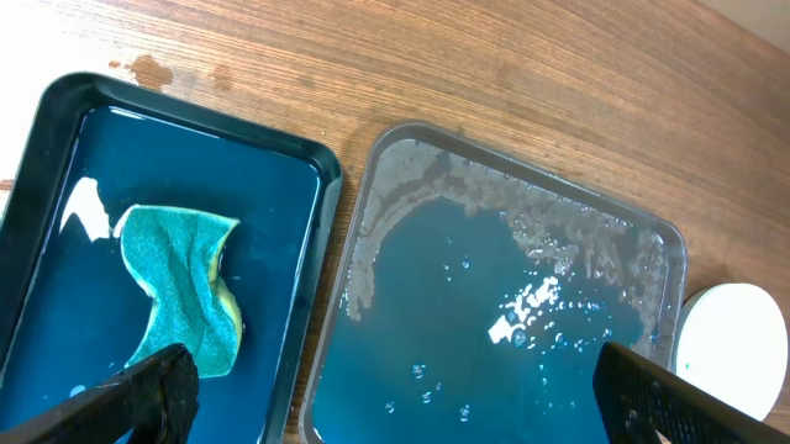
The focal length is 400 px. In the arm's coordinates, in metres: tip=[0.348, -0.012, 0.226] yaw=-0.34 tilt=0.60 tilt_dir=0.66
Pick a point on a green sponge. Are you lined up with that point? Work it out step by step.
Green sponge: at (174, 238)
Going straight down, the gripper lands at: (291, 276)
Gap right in the picture ≈ -0.078 m
Gap up in the picture ≈ 0.030 m
Picture right, in the arm's axes = (cos(yaw), sin(yaw)) = (cos(-0.34), sin(-0.34)) = (0.943, -0.333)
Picture up, in the arm's axes = (-sin(yaw), cos(yaw)) = (0.333, 0.943)
Move = gap right × picture right + gap up × picture up = -0.078 × (0.943, -0.333) + 0.030 × (0.333, 0.943) = (-0.064, 0.054) m
New position = tip + move = (0.348, -0.012) + (-0.064, 0.054) = (0.284, 0.042) m
Distance to move = √((-0.064)² + 0.054²) = 0.084 m
Lined up (within 0.02 m)? 0.084 ≥ 0.02, so no
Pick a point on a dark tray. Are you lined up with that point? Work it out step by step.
Dark tray: at (154, 146)
Going straight down, the gripper lands at: (291, 276)
Gap right in the picture ≈ -0.097 m
Gap up in the picture ≈ 0.095 m
Picture right, in the arm's axes = (cos(yaw), sin(yaw)) = (cos(-0.34), sin(-0.34)) = (0.943, -0.333)
Picture up, in the arm's axes = (-sin(yaw), cos(yaw)) = (0.333, 0.943)
Move = gap right × picture right + gap up × picture up = -0.097 × (0.943, -0.333) + 0.095 × (0.333, 0.943) = (-0.060, 0.122) m
New position = tip + move = (0.348, -0.012) + (-0.060, 0.122) = (0.288, 0.110) m
Distance to move = √((-0.060)² + 0.122²) = 0.136 m
Lined up (within 0.02 m)? 0.136 ≥ 0.02, so no
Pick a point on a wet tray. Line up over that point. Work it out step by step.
Wet tray: at (509, 270)
Going straight down, the gripper lands at: (291, 276)
Gap right in the picture ≈ 0.207 m
Gap up in the picture ≈ 0.001 m
Picture right, in the arm's axes = (cos(yaw), sin(yaw)) = (cos(-0.34), sin(-0.34)) = (0.943, -0.333)
Picture up, in the arm's axes = (-sin(yaw), cos(yaw)) = (0.333, 0.943)
Move = gap right × picture right + gap up × picture up = 0.207 × (0.943, -0.333) + 0.001 × (0.333, 0.943) = (0.196, -0.068) m
New position = tip + move = (0.348, -0.012) + (0.196, -0.068) = (0.544, -0.080) m
Distance to move = √(0.196² + (-0.068)²) = 0.207 m
Already lined up (within 0.02 m)? 0.207 ≥ 0.02, so no
